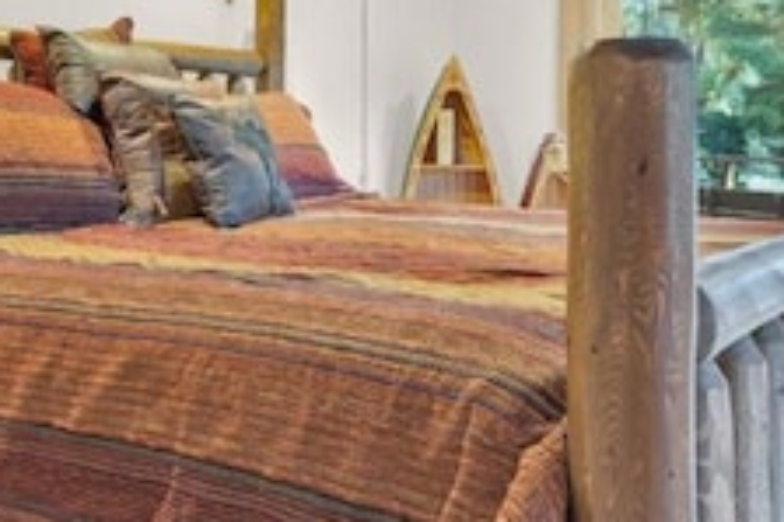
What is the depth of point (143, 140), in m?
2.742
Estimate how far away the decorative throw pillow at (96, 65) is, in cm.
292.4
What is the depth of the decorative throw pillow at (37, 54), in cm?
302.5
